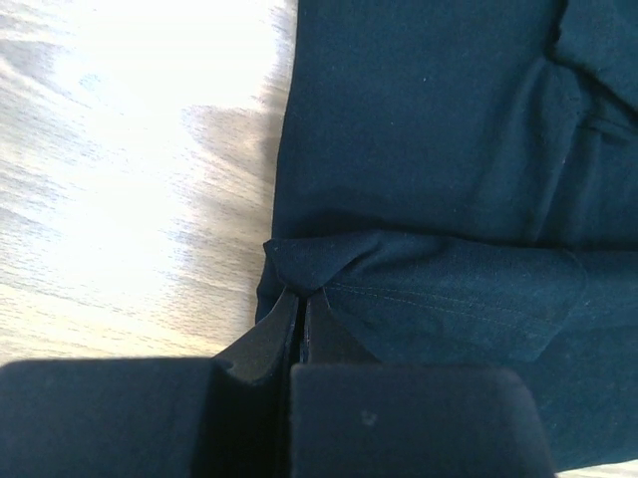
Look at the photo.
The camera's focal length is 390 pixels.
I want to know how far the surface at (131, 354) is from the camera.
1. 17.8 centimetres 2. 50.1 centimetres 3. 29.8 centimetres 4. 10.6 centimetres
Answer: 1.
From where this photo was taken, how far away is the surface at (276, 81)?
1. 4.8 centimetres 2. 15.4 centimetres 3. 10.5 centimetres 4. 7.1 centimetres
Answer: 2.
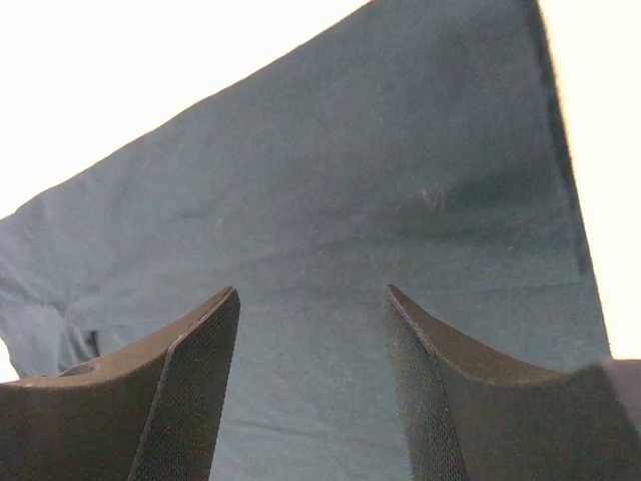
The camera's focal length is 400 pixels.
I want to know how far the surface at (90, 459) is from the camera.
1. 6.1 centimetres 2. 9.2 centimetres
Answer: 1.
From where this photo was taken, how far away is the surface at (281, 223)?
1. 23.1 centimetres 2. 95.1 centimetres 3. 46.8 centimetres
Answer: 1.
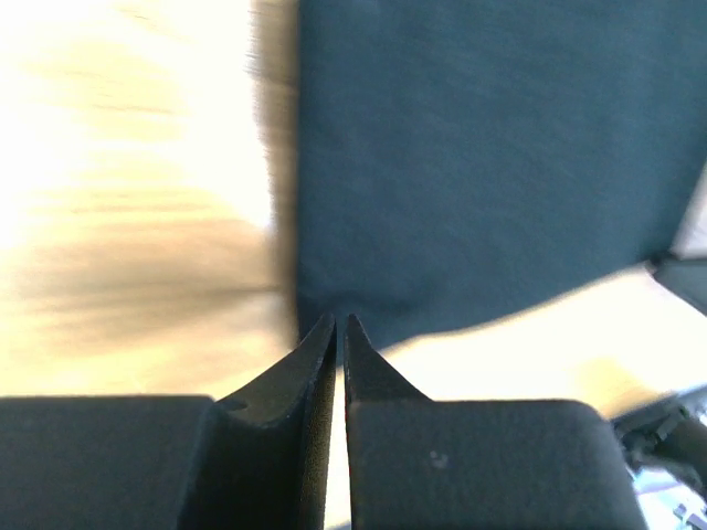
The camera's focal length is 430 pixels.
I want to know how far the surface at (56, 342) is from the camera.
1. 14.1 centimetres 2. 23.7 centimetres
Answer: 1.
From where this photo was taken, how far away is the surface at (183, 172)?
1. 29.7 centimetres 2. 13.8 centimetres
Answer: 2.
